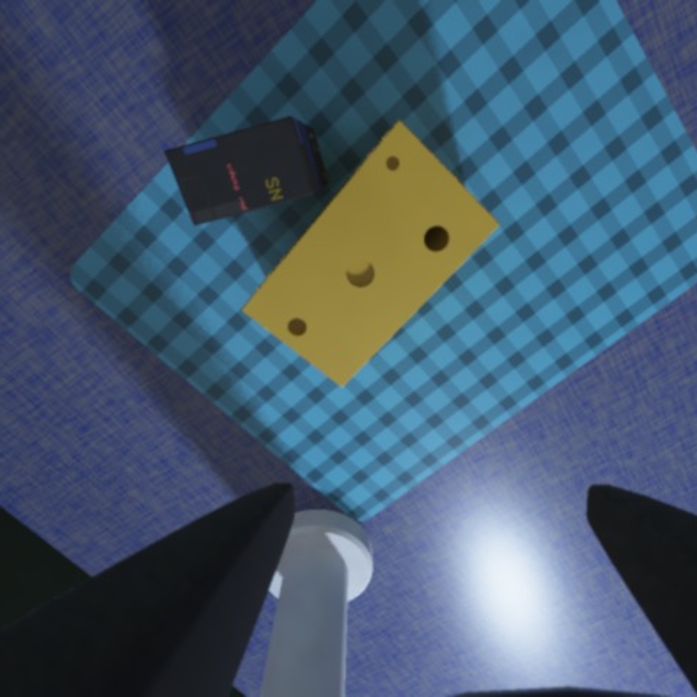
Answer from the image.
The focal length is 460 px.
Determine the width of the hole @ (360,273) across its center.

0.014 meters

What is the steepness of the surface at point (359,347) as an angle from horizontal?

0°

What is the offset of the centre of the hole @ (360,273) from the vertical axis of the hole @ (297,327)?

0.043 meters

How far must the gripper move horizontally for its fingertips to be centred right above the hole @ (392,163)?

0.086 meters

